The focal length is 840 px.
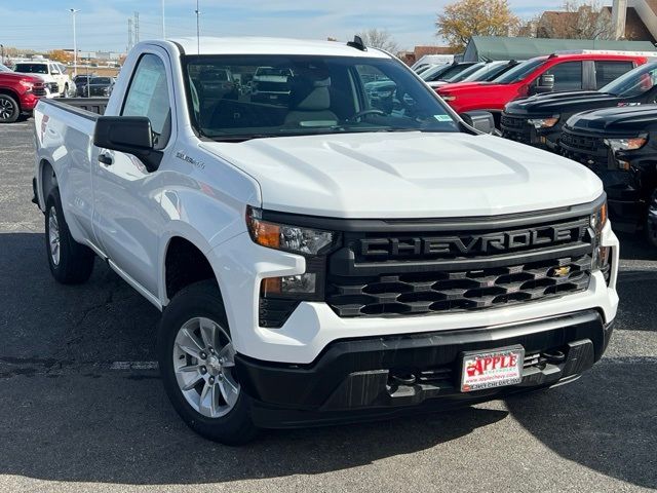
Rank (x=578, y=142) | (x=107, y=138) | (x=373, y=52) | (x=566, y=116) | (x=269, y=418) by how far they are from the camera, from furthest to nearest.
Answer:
(x=566, y=116)
(x=578, y=142)
(x=373, y=52)
(x=107, y=138)
(x=269, y=418)

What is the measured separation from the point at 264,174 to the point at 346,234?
0.49 metres

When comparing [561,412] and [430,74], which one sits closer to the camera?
[561,412]

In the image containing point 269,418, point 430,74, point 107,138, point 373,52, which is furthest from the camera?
point 430,74

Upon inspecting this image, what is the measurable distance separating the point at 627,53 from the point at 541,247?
13293 mm

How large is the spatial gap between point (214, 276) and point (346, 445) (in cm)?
101

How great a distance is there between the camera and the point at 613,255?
4.12 metres

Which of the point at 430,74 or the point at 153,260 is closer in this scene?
the point at 153,260

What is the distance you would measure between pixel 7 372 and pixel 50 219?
223cm

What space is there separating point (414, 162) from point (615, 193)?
13.6ft

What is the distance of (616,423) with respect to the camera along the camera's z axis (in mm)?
4227

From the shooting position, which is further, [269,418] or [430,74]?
[430,74]

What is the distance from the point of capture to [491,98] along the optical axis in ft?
51.0

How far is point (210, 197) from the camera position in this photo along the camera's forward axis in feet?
12.4

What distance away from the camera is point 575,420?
4.27m

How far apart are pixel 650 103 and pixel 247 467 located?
320 inches

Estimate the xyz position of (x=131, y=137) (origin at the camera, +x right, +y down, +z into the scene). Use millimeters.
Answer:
(-991, -551, 4242)

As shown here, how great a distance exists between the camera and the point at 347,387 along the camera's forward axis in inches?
133

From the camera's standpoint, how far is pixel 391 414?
11.7 ft

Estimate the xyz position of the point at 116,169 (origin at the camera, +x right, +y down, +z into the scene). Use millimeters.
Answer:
(-1240, -448, 4926)

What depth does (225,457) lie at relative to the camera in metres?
3.81

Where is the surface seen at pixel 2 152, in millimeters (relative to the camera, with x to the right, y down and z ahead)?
(-6256, -1803, 16156)

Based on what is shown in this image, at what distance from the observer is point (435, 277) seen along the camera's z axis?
347cm
